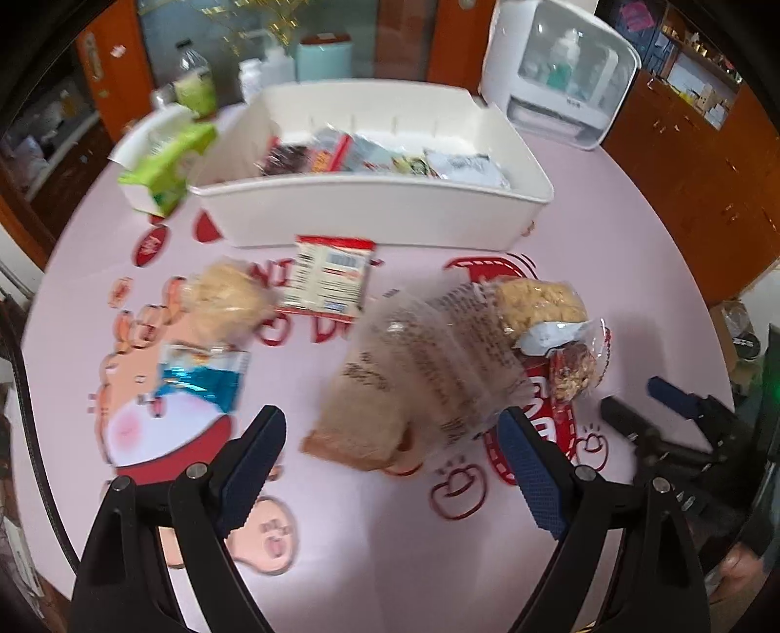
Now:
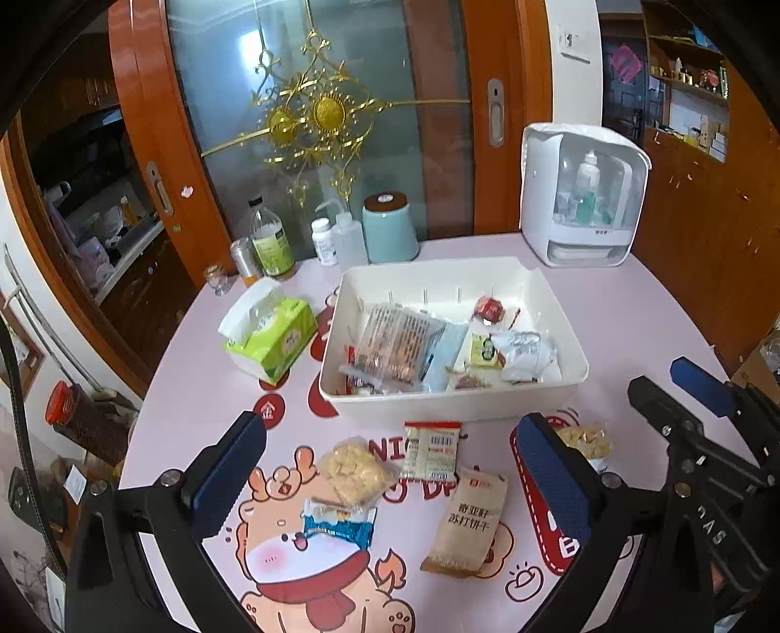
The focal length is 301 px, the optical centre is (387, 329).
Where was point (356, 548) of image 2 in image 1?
[217, 412]
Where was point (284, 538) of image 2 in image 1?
[140, 400]
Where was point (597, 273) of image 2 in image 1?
[563, 149]
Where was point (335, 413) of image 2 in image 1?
[219, 235]
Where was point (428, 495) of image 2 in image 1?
[319, 336]
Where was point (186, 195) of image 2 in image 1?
[117, 54]
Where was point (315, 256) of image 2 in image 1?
[241, 100]
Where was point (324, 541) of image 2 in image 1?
[182, 402]
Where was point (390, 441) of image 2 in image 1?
[278, 264]
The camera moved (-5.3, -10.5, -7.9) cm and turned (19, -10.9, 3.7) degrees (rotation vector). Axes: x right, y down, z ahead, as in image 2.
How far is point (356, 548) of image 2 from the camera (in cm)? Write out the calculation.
In image 1: (217, 412)
Lens distortion: too large to triangulate
Depth by eye ≈ 26.8 cm
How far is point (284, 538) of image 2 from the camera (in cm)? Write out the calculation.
In image 1: (140, 400)
Lens distortion: too large to triangulate
Depth by eye ≈ 27.7 cm
